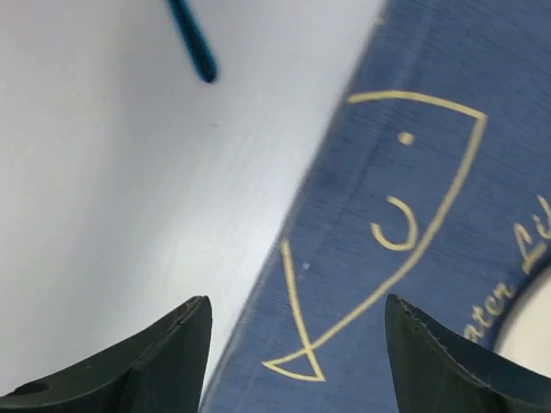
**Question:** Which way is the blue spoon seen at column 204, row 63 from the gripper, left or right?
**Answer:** left

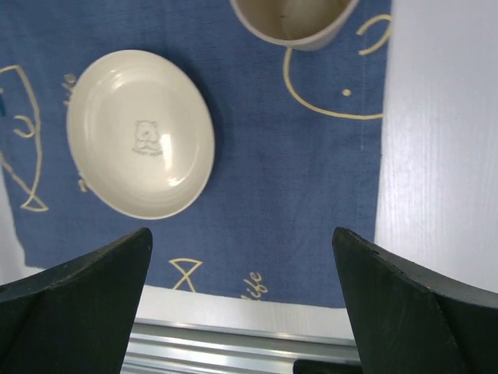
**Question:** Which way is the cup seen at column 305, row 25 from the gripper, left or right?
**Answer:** right

